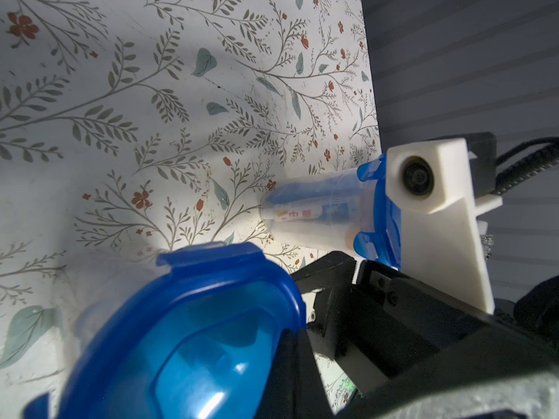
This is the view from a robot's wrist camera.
<question>Tell me how far into the scene the blue lid at pixel <376, 246> sits, measured from the camera. Answer in inches. Digits only.</question>
<answer>7.2</answer>
<question>For the next grasp on the blue lid at pixel <376, 246>, shift left or shift right?</question>
<answer>right</answer>
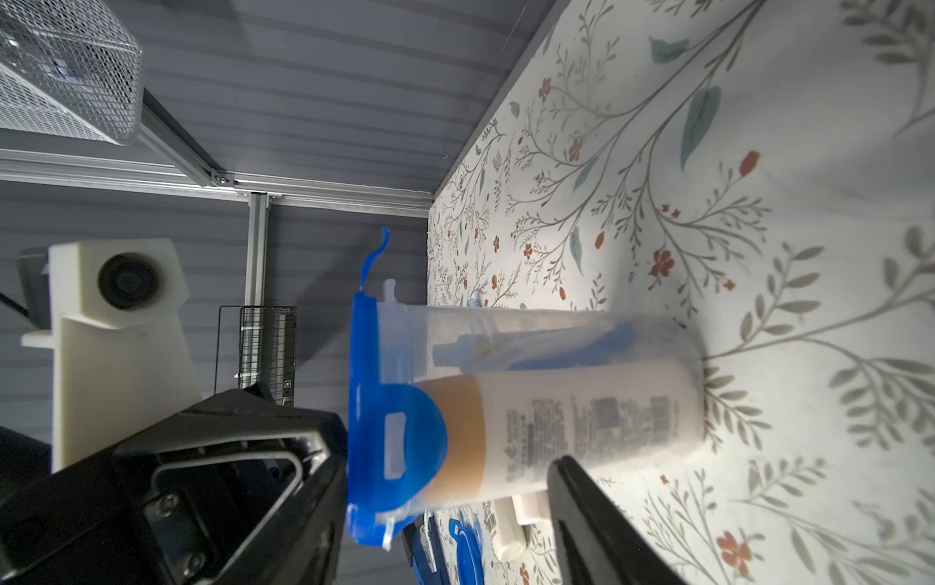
<question>Tell me how far into the scene the blue lid at pixel <378, 494> sits, measured from the camera. Answer in inches. Digits only.</question>
<answer>3.6</answer>
<question>For the next grasp on the blue lid at pixel <378, 494>, shift left or shift right?</question>
<answer>left</answer>
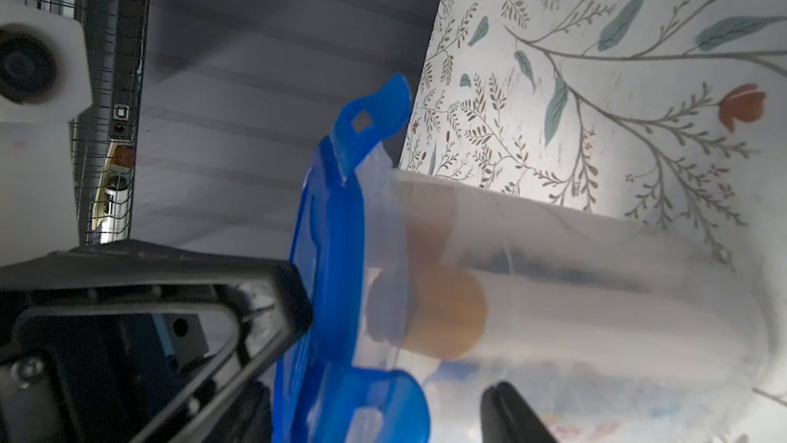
<question>Tell me how far into the scene the blue lid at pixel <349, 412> sits, measured from the camera. Answer in inches. Digits only.</question>
<answer>3.3</answer>
